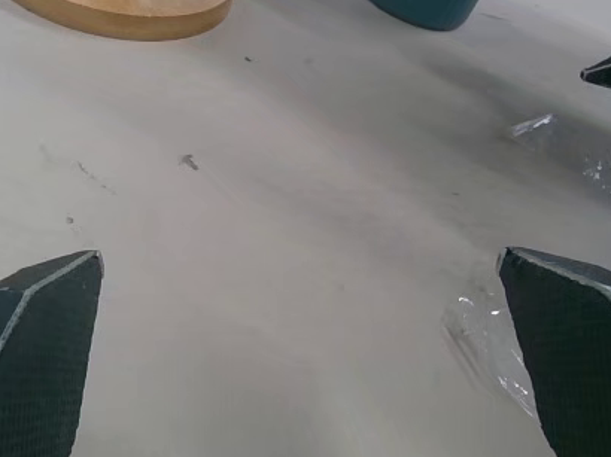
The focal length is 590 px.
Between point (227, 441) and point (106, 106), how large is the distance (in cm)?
13.3

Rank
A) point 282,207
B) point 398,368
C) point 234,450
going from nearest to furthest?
point 234,450
point 398,368
point 282,207

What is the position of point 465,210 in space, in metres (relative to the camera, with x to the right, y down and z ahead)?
(0.063, -0.007, 0.239)

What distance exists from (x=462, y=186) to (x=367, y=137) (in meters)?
0.044

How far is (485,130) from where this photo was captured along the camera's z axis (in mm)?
290

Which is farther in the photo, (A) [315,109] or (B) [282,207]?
(A) [315,109]

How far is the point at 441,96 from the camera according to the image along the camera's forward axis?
11.90 inches

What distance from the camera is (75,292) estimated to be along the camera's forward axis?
0.084 metres

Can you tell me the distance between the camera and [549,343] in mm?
88

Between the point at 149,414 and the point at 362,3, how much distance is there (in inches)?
11.54

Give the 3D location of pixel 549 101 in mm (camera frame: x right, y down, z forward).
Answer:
(132, -69, 333)

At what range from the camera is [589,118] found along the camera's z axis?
0.332 metres

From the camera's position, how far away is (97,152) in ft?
0.629

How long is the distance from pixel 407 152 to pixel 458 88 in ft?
0.259

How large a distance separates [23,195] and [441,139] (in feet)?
0.593

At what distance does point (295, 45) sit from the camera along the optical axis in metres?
0.294

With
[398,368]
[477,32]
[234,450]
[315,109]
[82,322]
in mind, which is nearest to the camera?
[82,322]

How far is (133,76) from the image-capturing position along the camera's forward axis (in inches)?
9.10

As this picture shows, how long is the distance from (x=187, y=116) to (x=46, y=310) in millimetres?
160

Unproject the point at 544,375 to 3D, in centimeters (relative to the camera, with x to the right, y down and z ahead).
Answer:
(3.5, 2.1, 8.8)

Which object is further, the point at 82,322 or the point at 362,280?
the point at 362,280

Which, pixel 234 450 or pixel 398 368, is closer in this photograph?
pixel 234 450

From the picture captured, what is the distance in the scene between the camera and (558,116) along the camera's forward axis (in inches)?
12.71
